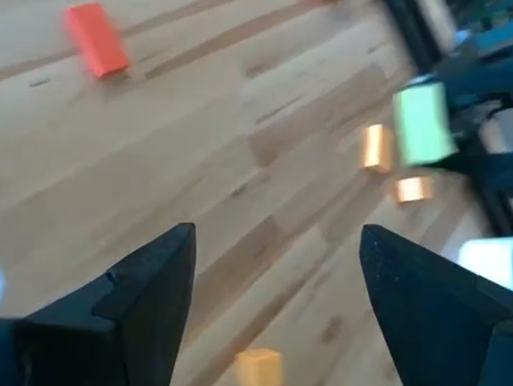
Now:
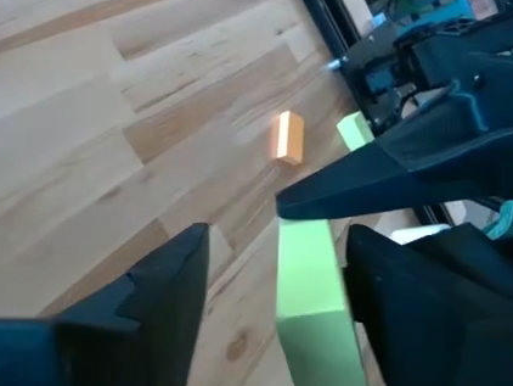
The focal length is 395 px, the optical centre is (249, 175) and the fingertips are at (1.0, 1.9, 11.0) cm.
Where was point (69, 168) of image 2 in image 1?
[209, 169]
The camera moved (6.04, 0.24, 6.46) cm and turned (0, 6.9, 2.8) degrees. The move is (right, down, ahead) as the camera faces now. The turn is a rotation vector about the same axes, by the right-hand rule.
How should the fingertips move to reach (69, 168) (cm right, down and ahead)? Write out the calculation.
In image 1: (209, 169)
Lens distortion: small
Corrected for the turn = (209, 169) rotated by (0, -6.9, -2.8) degrees = (160, 172)
Disparity in x = 160 - 69 = 91 px
Pixels from centre = 160 - 249 = -89 px
Depth = (focal length × move right - pixels from centre × move ahead) / disparity = (395 × 6.04 - (-89) × 6.46) / 91 = (2385.8 - (-574.94)) / 91 = 2960.74 / 91 = 32.5 cm
Right of the camera = (x - centre x) × depth / focal length = (69 - 249) × 32.5 / 395 = -14.8 cm
Down from the camera = (y - centre y) × depth / focal length = (168 - 175) × 32.5 / 395 = -0.6 cm
Offset = (right, down, depth) - fingertips = (-14.8, -0.6, 32.5) - (1.0, 1.9, 11.0) = (-15.8, -2.5, 21.5) cm
If I closed now, would that point be between the fingertips? no
